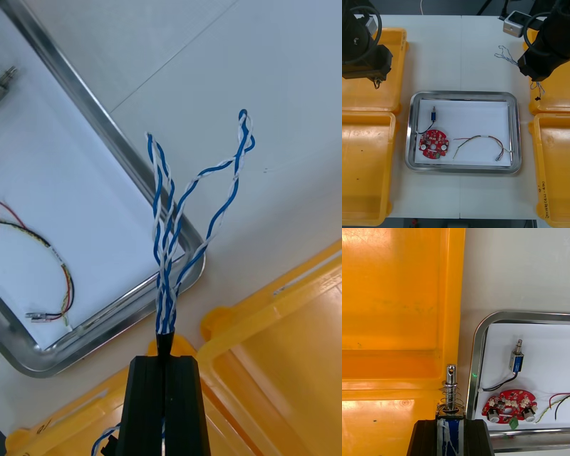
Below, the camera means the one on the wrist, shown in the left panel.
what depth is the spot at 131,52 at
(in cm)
~26.6 centimetres
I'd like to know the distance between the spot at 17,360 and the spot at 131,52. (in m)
~0.346 metres
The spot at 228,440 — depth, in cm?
~26.6 centimetres
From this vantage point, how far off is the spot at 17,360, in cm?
~31.0 centimetres
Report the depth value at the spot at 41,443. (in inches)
~11.3 inches
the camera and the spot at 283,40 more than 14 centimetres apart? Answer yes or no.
yes
